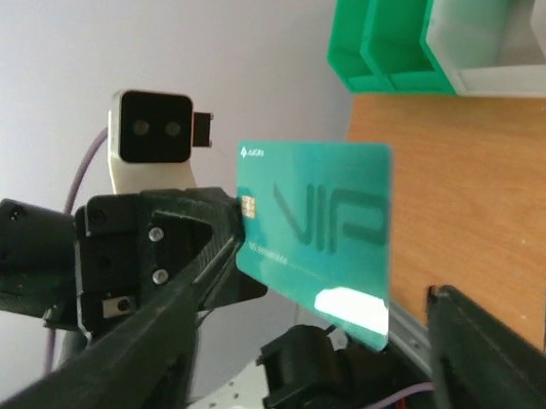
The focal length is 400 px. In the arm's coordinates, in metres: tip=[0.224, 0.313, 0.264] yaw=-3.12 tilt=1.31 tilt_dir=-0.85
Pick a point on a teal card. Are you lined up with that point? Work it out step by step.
Teal card: at (316, 198)
Spot straight below the gripper: (381, 308)
Gap right in the image ≈ -0.017 m
Gap up in the image ≈ 0.032 m
Image right, in the arm's axes = (cos(yaw), sin(yaw)) = (cos(-3.12), sin(-3.12)) = (-1.000, -0.022)
Image up, in the arm's axes = (-sin(yaw), cos(yaw)) = (0.022, -1.000)
Move = gap right * image right + gap up * image up = -0.017 * (-1.000, -0.022) + 0.032 * (0.022, -1.000) = (0.018, -0.032) m
Target = tip + move = (0.224, 0.313) + (0.018, -0.032) = (0.242, 0.281) m
Distance to move = sqrt(0.018^2 + (-0.032)^2) = 0.037 m
Lined up (within 0.02 m)? 0.037 >= 0.02, so no
